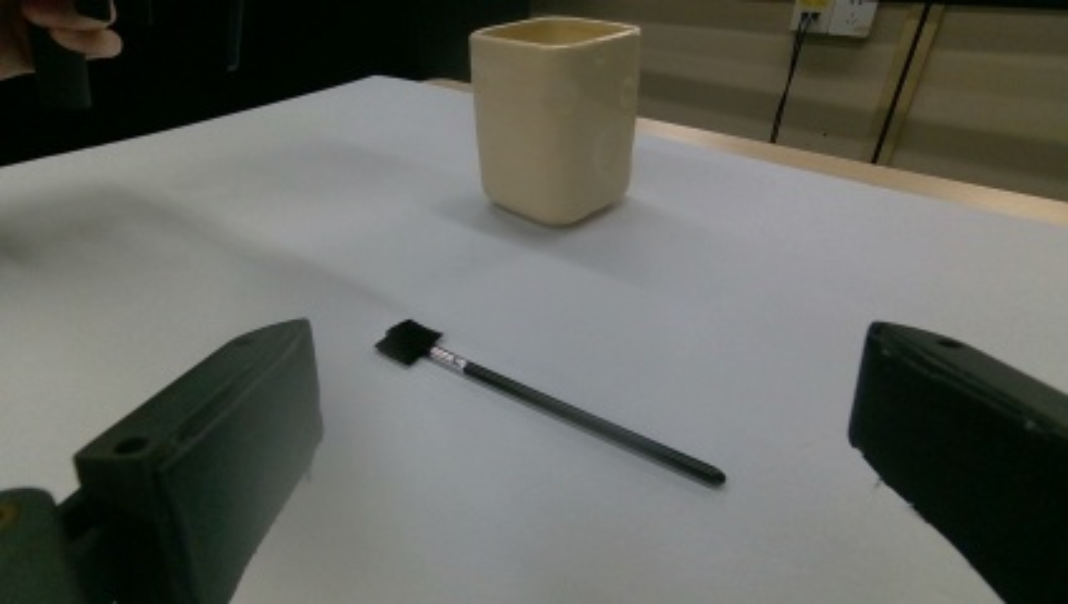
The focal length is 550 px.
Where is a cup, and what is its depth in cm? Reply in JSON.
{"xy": [555, 64], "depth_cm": 28.9}
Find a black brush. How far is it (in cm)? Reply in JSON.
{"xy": [409, 343], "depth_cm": 26.1}
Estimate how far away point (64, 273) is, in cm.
32.7
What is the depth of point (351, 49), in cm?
99.3
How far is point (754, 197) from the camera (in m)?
0.383
